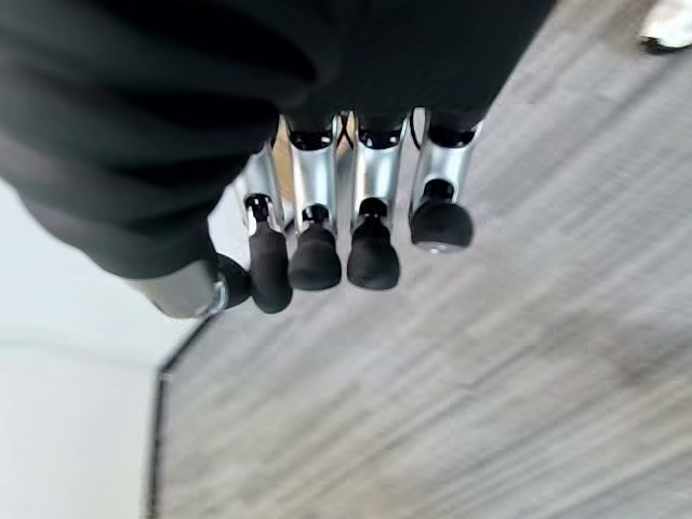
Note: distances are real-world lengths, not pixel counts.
> distance point 315,93 and point 134,370
79.8 inches
> distance point 271,223 and point 310,124
1.6 inches
> distance point 50,474 and point 545,248
72.1 inches
